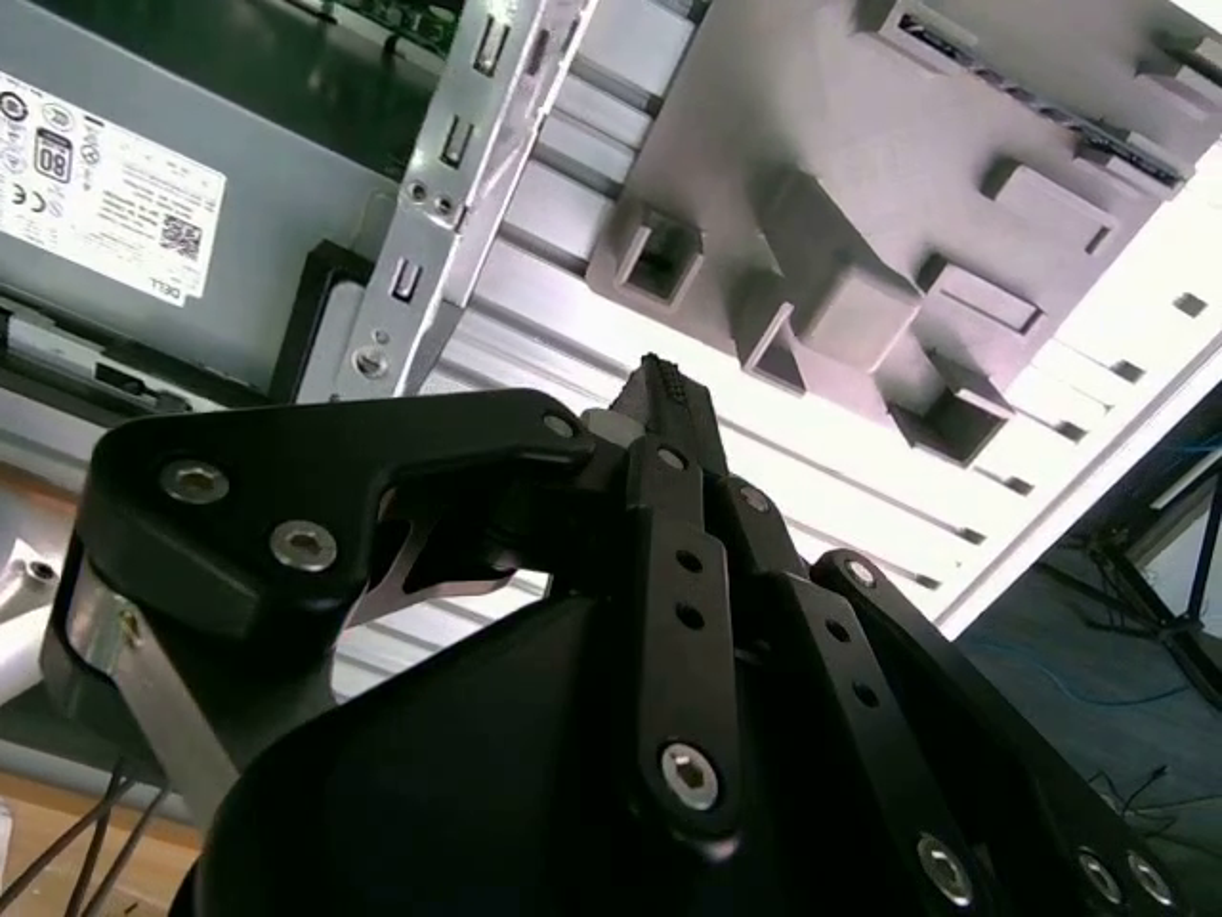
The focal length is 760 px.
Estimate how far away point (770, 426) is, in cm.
40.5
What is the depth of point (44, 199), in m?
0.199
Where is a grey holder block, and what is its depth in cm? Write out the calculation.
Location: (965, 419)
Edge pixels: (925, 448), (977, 373)
Size in the image = √((977 - 925)² + (448 - 373)²) = 91 px
Physical size ≈ 4.3 cm
Distance from the camera = focal length · physical size / size in the image = 760 · 4.3 / 91 = 35.9 cm
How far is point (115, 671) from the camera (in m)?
0.081
